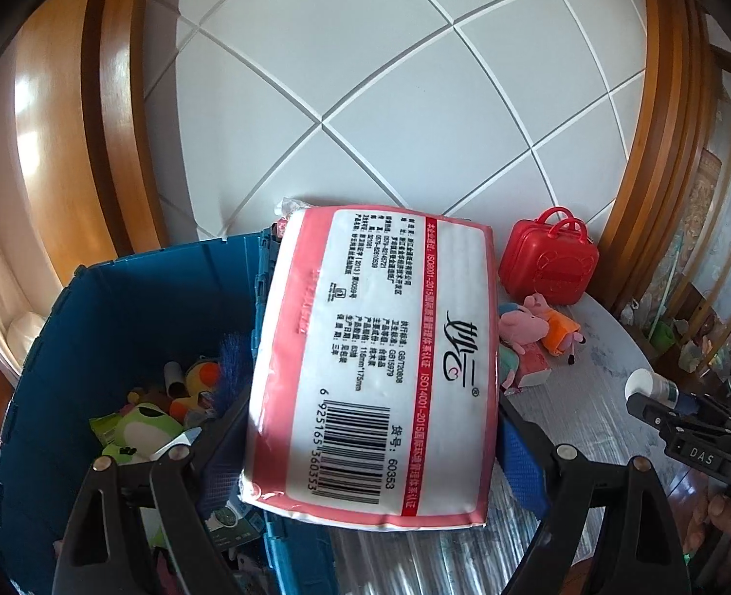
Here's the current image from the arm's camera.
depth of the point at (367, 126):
64.4 centimeters
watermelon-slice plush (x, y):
no watermelon-slice plush in this image
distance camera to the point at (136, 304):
45.5 centimeters
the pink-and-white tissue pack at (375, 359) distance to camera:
9.3 centimeters
